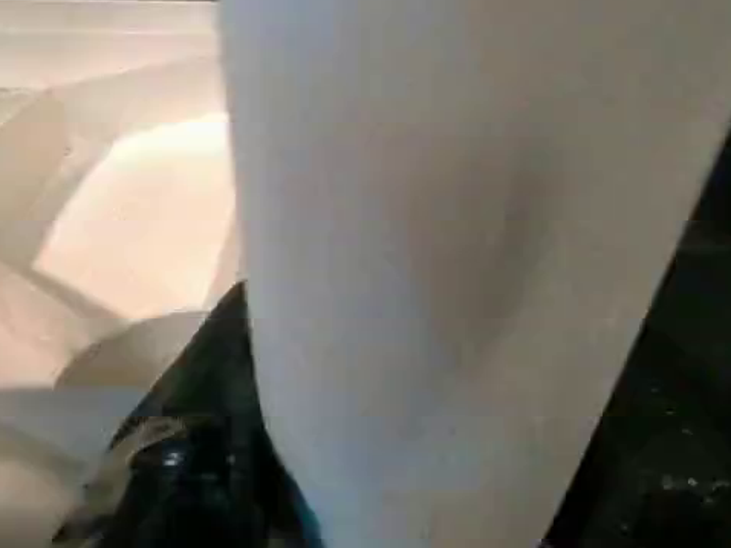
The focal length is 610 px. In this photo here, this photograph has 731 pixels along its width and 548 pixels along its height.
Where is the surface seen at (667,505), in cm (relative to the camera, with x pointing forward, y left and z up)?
(6.5, -3.3, -2.5)

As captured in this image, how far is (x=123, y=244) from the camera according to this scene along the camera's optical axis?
0.23 metres

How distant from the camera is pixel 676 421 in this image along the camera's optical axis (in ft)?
0.23

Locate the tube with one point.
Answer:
(465,254)

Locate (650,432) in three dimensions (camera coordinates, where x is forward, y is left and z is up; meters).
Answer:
(0.070, -0.033, -0.019)

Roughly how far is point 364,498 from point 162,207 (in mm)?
204

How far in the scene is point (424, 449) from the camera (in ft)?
0.21

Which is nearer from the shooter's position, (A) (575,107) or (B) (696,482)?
(A) (575,107)

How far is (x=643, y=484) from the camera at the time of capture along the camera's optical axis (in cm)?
6.6

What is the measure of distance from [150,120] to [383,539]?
0.902 feet

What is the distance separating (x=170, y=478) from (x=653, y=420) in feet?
0.18

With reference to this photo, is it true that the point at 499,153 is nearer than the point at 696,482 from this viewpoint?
Yes

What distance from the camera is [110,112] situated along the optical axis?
0.961 ft

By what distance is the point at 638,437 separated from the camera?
70mm

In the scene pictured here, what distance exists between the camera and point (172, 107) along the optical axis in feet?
0.99

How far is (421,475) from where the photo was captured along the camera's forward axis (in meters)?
0.07
